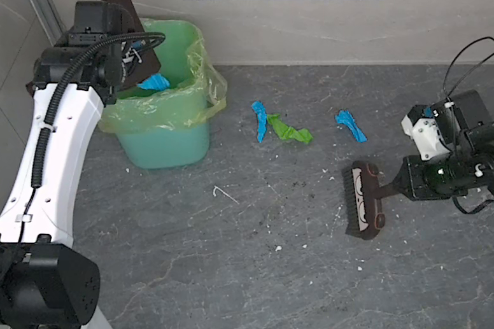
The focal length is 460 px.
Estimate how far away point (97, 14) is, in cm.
59.4
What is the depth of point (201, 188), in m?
1.01
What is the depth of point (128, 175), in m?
1.03
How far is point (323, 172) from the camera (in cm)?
103.0
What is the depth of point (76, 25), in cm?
59.5
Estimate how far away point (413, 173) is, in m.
0.69
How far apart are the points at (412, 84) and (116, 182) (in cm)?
76.0
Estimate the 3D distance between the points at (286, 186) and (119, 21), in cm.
52.5
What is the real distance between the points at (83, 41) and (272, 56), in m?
0.68
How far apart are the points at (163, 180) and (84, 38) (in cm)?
49.2
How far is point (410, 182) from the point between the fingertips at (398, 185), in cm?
11.0
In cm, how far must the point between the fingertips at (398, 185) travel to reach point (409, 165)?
11.2
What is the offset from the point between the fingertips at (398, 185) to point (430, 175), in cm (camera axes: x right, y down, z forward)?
1.6, -3.4, -11.3
